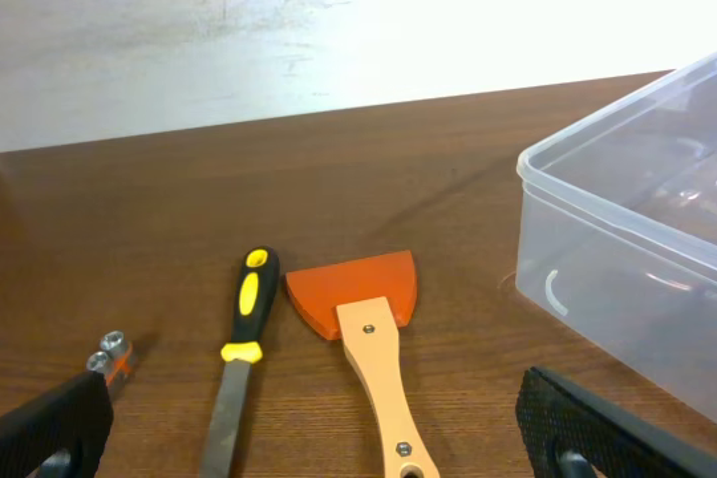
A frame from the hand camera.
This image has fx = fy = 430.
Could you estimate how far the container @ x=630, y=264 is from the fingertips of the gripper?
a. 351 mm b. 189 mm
b.
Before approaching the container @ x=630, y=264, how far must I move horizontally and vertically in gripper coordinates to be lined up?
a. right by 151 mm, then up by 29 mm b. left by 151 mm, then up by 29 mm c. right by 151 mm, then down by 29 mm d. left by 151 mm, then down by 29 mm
c.
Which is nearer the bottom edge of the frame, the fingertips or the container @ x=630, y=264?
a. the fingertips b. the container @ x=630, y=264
a.
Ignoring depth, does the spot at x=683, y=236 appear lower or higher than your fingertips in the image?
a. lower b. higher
b.
